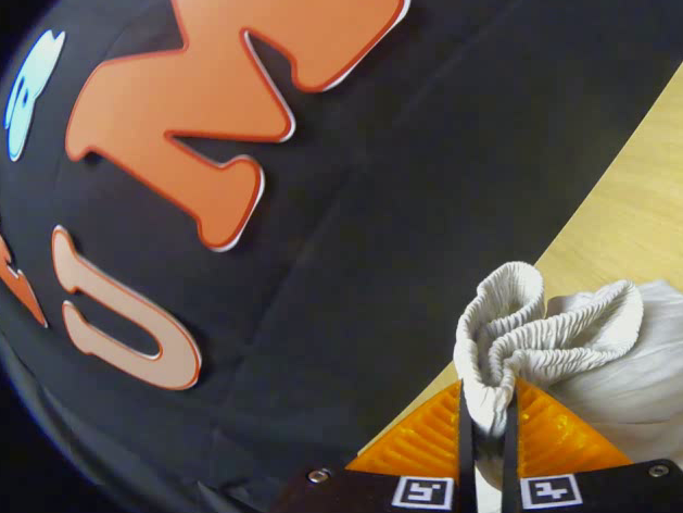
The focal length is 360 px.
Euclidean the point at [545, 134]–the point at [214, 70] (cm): 49.0
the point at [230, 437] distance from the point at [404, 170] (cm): 69.4
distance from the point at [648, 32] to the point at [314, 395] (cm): 94.6
